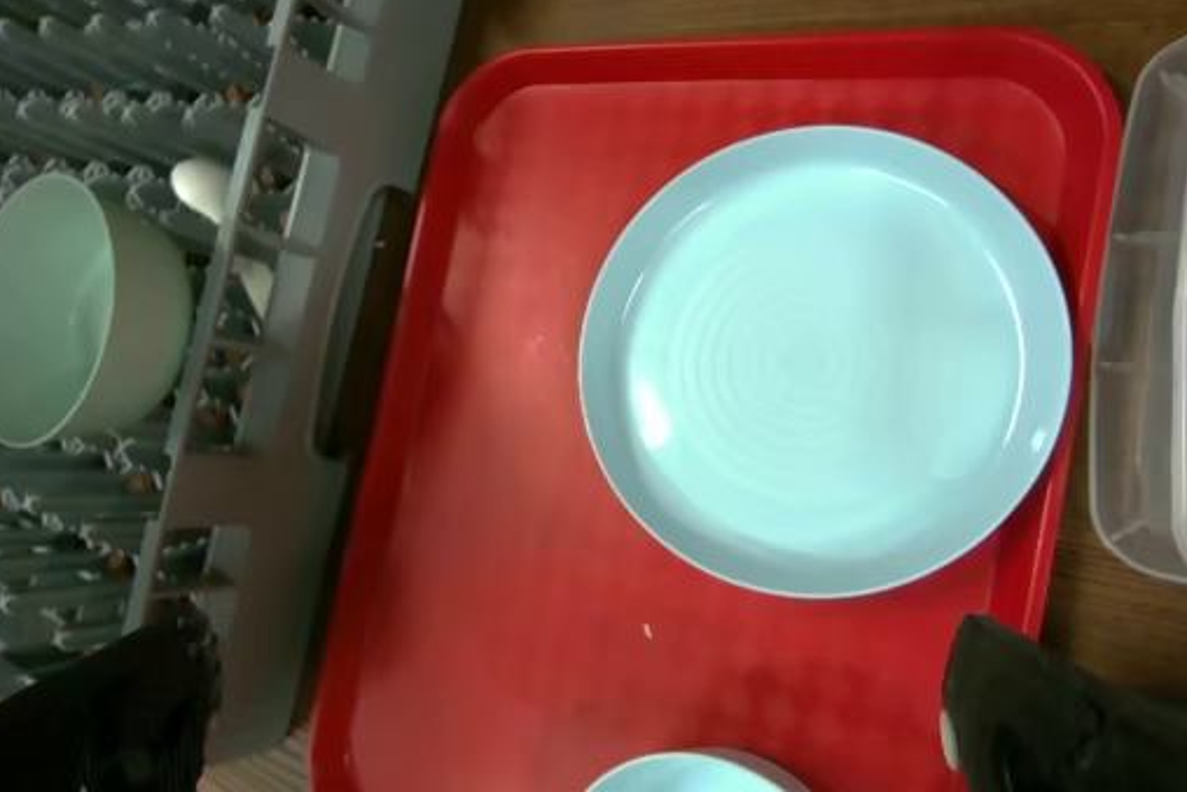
In this image, is the light-blue plate at 825,351 narrower than 10 cm? Reply YES or NO.
NO.
Quick one: depth of the red tray in cm? Digits only.
34.5
Give an estimate of the distance between the red tray at 538,655 and the light-blue plate at 825,351. Answer in cm. Digits only.
18.5
depth from camera for the light-blue plate at 825,351
Answer in cm. Digits only.
30.7
